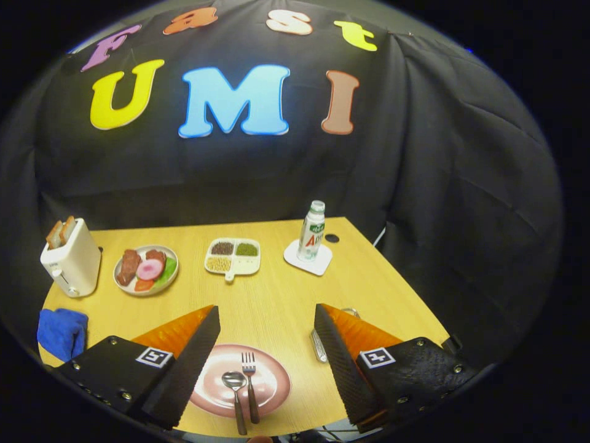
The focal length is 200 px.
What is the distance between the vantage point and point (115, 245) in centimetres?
48.0

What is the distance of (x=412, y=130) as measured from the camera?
697mm

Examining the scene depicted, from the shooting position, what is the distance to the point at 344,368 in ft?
0.230

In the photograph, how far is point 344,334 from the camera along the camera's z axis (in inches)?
3.86

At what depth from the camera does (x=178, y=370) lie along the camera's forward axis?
0.052 meters

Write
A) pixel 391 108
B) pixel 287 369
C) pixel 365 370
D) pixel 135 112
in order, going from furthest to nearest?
pixel 391 108 → pixel 135 112 → pixel 287 369 → pixel 365 370

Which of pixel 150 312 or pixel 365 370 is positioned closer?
pixel 365 370

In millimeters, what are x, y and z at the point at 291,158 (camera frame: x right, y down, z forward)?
(-8, -256, 682)

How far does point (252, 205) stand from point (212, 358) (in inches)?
23.14

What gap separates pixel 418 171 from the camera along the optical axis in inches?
28.98

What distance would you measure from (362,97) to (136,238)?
105.1 cm

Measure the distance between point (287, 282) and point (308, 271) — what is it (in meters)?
0.081

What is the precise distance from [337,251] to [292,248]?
16.3 cm

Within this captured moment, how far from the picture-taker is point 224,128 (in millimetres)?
535

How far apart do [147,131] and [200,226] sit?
0.443 meters

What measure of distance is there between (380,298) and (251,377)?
0.400m

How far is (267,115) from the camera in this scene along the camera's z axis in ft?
1.838

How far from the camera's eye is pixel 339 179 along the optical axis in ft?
2.639

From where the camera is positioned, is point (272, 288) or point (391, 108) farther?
point (391, 108)

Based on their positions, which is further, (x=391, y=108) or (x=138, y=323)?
(x=391, y=108)

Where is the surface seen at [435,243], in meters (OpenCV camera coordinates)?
(0.592, 0.094, 0.690)

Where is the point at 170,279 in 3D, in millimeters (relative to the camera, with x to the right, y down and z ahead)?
(-296, 160, 399)

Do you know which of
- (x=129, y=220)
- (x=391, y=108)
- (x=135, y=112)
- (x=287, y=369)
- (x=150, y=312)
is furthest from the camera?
(x=391, y=108)
